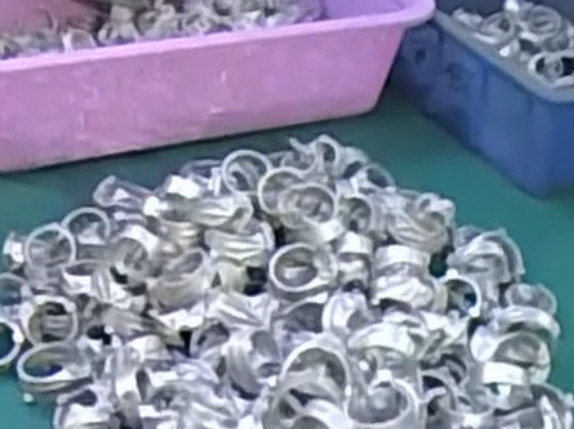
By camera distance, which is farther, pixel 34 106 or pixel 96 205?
pixel 34 106

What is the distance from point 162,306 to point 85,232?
6.9cm

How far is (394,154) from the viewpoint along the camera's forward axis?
0.642 meters

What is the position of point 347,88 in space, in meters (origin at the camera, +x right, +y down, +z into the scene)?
(0.037, -0.078, 0.637)

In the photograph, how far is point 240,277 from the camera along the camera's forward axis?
45.9 cm

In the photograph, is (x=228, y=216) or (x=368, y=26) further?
(x=368, y=26)

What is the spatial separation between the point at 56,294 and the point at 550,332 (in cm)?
22.1

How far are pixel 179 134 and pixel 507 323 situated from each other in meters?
0.245

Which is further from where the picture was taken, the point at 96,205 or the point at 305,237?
the point at 96,205

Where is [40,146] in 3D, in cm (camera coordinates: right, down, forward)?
(-13.8, -3.8, 59.1)

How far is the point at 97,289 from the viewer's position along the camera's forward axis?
463 millimetres

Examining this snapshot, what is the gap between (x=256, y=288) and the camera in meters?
0.457

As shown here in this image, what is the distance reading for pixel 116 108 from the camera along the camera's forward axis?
611 millimetres

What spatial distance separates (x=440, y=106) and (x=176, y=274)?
0.265 meters

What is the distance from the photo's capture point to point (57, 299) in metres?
0.465

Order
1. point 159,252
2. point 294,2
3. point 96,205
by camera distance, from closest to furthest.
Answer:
point 159,252 → point 96,205 → point 294,2

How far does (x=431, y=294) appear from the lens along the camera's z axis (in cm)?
46.2

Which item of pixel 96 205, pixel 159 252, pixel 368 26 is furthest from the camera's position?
pixel 368 26

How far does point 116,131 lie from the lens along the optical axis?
0.602m

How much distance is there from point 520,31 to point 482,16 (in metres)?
0.066

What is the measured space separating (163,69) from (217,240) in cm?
19.1

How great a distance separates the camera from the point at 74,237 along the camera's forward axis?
19.29 inches

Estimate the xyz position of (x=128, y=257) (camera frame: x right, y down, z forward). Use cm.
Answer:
(-6.9, 1.9, 46.2)
